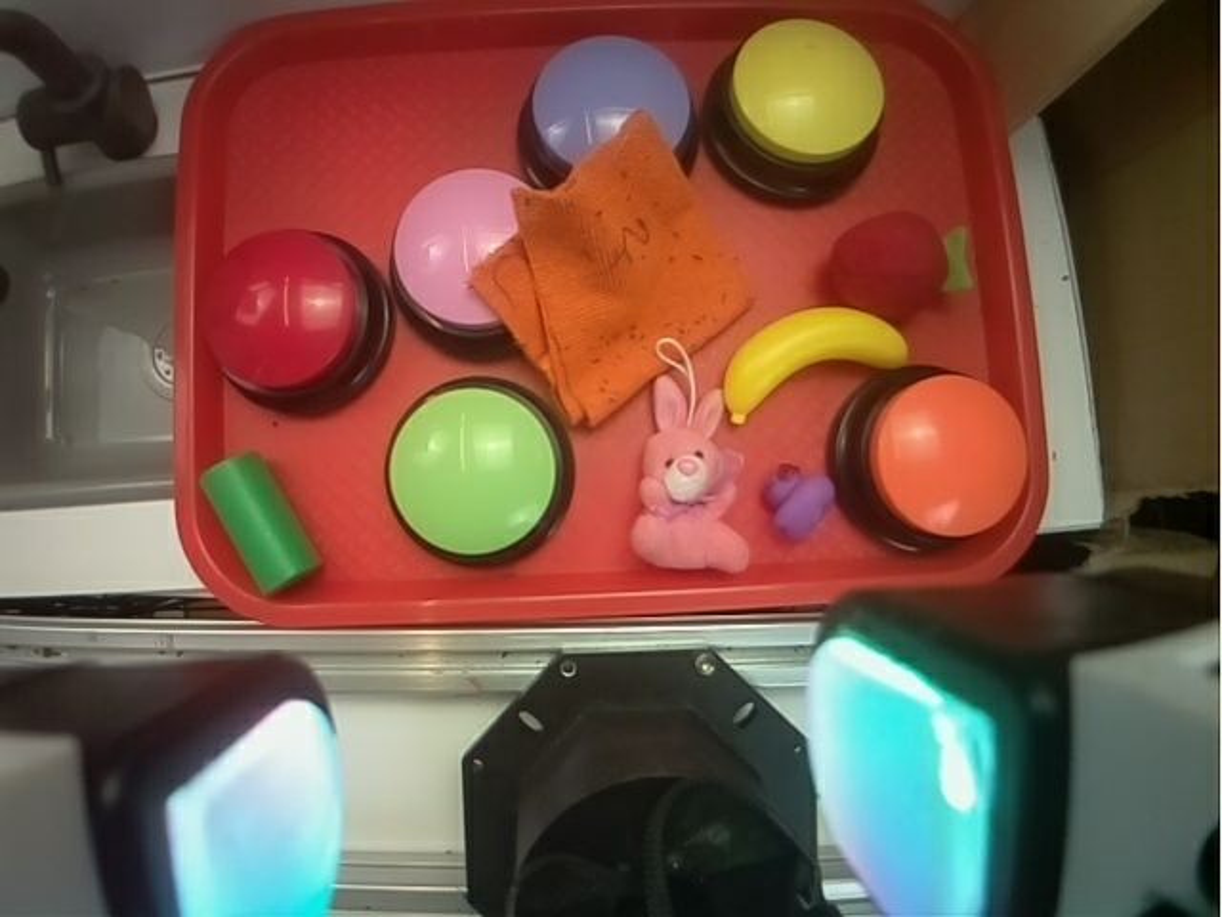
[request] An arm moving in from the image's left side grabs the first object it reaches horizontally. Which is it, the pink button at (459, 239) or the red ball?
[reply] the pink button
[request] Suppose a haze effect is added that grows stronger toward the top of the picture; which of the green cylinder at (258, 520) or the yellow banana looks hazier?
[reply] the yellow banana
[request] If the camera image is displayed rotated a half-turn, which side, right or left, would the green cylinder at (258, 520) be on relative to the red ball?
[reply] right
[request] Suppose the image is mirrored across its horizontal midline. Is the red tray at (306, 94) then right or left of centre?
[reply] left
[request] Numbering them 1 and 2 from the left in this photo, which gets number 1, the green cylinder at (258, 520) or the yellow banana?
[reply] the green cylinder
[request] Suppose this picture is shown in a mirrored, selfie-style preview. Does the pink button at (459, 239) appear on the right or left side of the yellow banana?
[reply] right
